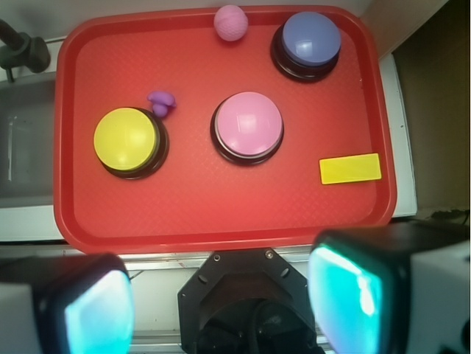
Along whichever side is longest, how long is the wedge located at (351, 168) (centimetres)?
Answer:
It measures roughly 6.7cm.
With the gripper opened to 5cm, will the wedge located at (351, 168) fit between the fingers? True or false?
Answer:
true
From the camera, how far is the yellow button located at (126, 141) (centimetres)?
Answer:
26.2cm from the camera.
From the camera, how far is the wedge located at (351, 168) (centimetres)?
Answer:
Roughly 28.4cm.
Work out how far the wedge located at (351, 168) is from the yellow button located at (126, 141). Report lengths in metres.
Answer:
Looks like 0.259m.
